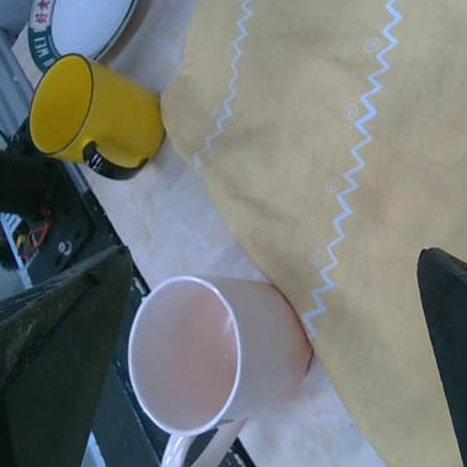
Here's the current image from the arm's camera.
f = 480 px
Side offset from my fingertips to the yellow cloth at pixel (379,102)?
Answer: 6.5 cm to the right.
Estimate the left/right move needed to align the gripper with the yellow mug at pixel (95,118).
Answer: 14.6 cm to the left.
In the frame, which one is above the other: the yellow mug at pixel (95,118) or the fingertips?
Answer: The yellow mug at pixel (95,118).
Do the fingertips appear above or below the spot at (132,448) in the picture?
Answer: Above.
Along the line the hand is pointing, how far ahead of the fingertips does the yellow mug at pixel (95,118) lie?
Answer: Roughly 20.3 cm.
